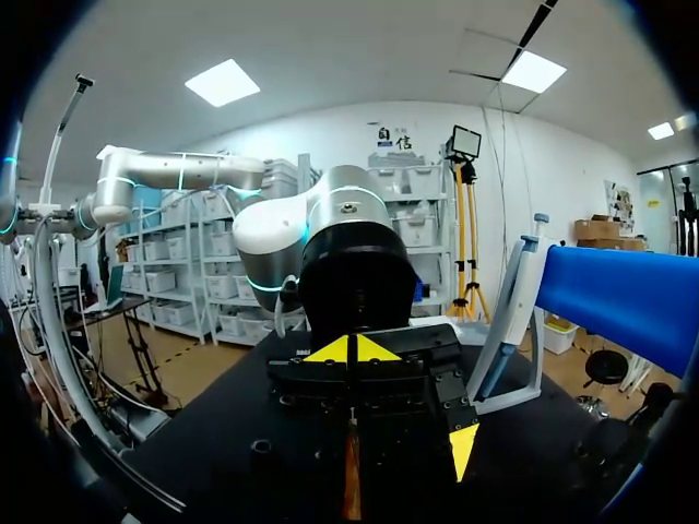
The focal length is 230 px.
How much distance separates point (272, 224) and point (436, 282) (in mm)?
2194

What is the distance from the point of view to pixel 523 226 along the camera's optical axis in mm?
2119

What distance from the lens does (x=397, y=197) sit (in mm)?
1744

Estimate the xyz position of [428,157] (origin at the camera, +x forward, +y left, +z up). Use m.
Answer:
(2.201, -0.789, 1.034)

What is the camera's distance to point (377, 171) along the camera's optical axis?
1.770m

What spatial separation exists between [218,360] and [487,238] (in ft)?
9.771

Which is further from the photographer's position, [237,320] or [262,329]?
[237,320]

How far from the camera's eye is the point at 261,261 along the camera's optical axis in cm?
26.9

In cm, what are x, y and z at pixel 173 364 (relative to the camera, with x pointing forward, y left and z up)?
(150.2, 172.7, -103.9)

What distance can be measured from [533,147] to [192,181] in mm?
3341

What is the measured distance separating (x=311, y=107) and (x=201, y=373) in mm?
2975

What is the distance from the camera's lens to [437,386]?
12.1 cm

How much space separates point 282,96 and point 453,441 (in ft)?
8.952

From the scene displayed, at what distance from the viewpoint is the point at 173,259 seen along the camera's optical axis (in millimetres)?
2021

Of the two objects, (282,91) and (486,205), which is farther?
(486,205)

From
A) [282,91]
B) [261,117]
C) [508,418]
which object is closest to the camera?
[508,418]

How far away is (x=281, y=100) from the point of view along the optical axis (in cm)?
204.0

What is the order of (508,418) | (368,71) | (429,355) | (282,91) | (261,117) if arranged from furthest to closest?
(261,117) > (282,91) > (368,71) > (508,418) > (429,355)

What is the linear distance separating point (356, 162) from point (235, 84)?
1533mm

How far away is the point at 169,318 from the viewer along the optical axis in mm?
2184

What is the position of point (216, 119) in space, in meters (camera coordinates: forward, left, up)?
(2.087, 1.681, 1.662)

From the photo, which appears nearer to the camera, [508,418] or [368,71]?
[508,418]

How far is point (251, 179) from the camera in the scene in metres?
0.567
